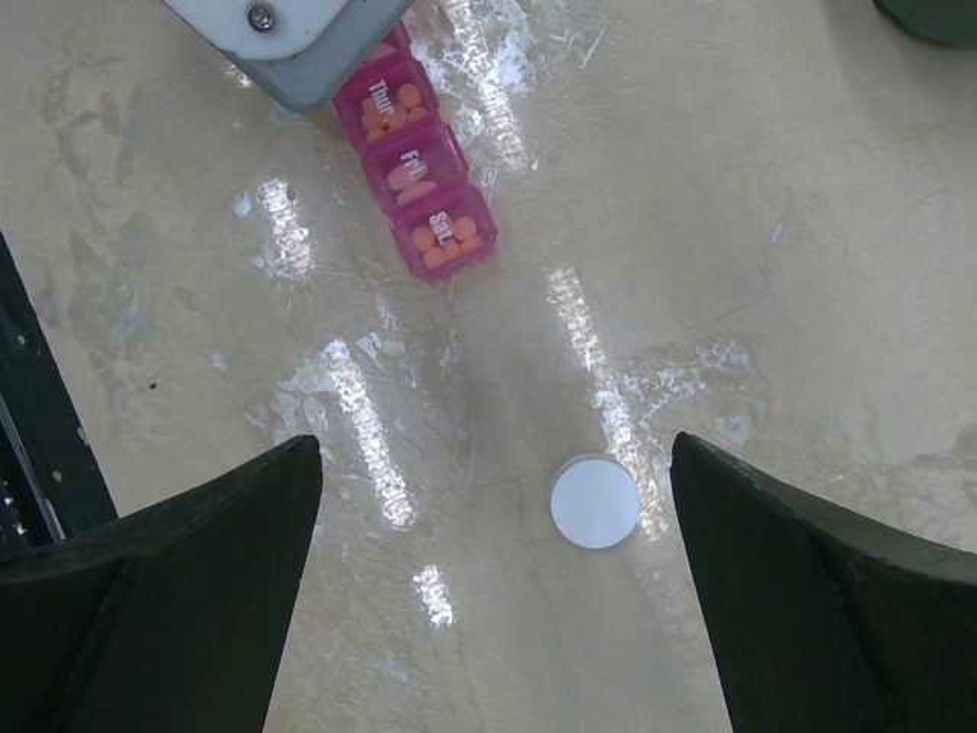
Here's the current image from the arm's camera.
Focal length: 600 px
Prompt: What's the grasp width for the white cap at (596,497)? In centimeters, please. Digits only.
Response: 4

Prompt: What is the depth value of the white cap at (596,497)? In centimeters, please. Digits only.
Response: 26

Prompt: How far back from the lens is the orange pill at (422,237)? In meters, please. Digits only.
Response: 0.25

